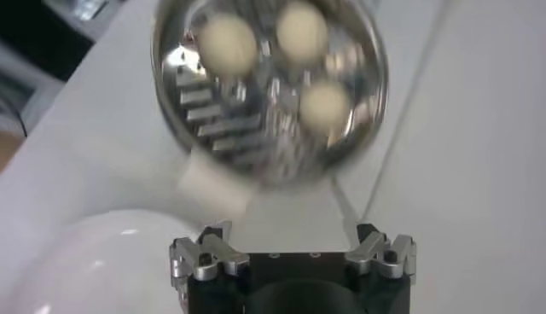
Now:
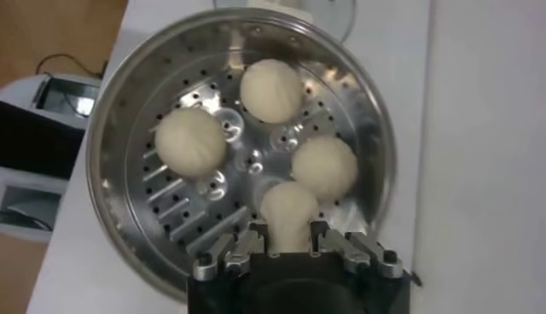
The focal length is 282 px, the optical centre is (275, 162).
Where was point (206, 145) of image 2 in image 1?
[244, 50]
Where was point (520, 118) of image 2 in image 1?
[471, 140]
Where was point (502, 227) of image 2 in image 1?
[434, 217]
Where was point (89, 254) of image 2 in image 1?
[86, 128]
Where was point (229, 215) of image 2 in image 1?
[240, 117]
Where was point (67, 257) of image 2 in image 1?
[65, 123]
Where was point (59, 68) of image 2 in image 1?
out of view
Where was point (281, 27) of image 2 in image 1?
out of view
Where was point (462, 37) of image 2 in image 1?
[449, 62]
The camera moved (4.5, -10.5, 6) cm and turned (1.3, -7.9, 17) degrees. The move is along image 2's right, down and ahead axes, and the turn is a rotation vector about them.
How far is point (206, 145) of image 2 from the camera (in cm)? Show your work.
In image 1: (244, 50)
Lens distortion: small
Corrected for the turn = (244, 50) rotated by (-1.3, 7.9, -17) degrees = (253, 67)
Parallax in y = 67 - 145 = -78 px
Pixels from centre = 67 - 162 = -95 px
Depth = (focal length × move down - pixels from centre × move ahead) / parallax = (282 × (-10.5) - (-95) × 6) / (-78) = (-2961 - (-570)) / (-78) = -2391 / (-78) = 30.7 cm
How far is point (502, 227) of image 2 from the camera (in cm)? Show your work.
In image 1: (434, 217)
Lens distortion: small
Corrected for the turn = (434, 217) rotated by (-1.3, 7.9, -17) degrees = (502, 169)
Parallax in y = 169 - 227 = -58 px
Pixels from centre = 169 - 162 = 7 px
Depth = (focal length × move down - pixels from centre × move ahead) / parallax = (282 × (-10.5) - 7 × 6) / (-58) = (-2961 - 42) / (-58) = -3003 / (-58) = 51.8 cm
